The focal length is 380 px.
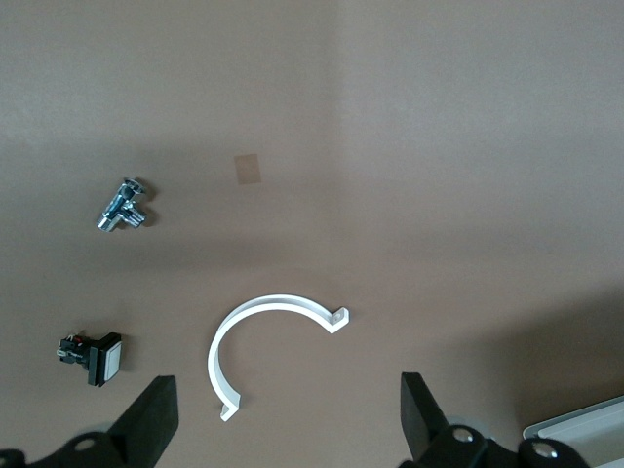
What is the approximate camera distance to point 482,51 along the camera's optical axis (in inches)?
14.52

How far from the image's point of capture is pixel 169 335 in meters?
0.436

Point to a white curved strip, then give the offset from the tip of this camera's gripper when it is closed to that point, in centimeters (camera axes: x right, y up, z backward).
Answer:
(232,320), offset (-8.1, -2.9, -25.3)

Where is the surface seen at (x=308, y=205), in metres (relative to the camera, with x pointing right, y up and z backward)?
(-0.007, 0.035, -0.402)

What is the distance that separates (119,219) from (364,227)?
0.255 metres

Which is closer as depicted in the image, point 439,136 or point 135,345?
point 439,136

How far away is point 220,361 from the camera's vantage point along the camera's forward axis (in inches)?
17.68

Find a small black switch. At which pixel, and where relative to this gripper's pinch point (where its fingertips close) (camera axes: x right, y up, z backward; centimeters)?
(96, 356), offset (-22.7, -6.6, -24.1)

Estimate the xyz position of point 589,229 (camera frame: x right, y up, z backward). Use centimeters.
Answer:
(31.4, 1.0, -42.9)

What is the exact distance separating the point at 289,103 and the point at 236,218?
0.130 metres

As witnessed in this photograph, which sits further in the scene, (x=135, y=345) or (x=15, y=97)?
(x=135, y=345)

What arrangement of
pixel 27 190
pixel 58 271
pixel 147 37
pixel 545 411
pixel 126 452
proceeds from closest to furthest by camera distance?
pixel 126 452 → pixel 147 37 → pixel 27 190 → pixel 58 271 → pixel 545 411

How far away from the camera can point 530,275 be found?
1.448ft

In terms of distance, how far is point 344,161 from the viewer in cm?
39.1

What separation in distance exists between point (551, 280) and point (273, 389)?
359 mm

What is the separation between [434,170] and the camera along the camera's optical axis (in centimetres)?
39.9

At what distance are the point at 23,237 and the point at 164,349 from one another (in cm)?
19.0

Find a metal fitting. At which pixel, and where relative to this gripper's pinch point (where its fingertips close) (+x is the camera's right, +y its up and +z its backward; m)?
[122, 205], offset (-0.183, 0.095, -0.213)

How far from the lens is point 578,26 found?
368 millimetres

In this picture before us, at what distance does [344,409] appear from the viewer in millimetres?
479
